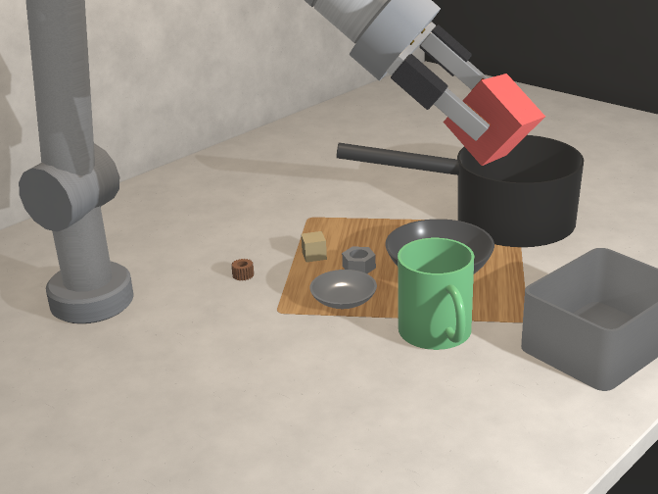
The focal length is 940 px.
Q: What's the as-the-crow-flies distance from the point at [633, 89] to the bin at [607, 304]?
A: Straight-line distance, the point at [633, 89] to the bin at [607, 304]: 0.69 m.
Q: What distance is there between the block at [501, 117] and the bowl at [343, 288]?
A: As the crow flies, the block at [501, 117] to the bowl at [343, 288] is 0.45 m.
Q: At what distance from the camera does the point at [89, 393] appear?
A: The z-distance from the camera to the point at [89, 393] is 1.02 m.
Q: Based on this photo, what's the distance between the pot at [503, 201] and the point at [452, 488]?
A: A straight line from the pot at [503, 201] to the point at [452, 488] would be 0.48 m long.
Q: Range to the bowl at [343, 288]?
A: The photo places the bowl at [343, 288] at a depth of 1.18 m.
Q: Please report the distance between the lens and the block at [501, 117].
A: Seen from the camera, the block at [501, 117] lies at a depth of 0.78 m.
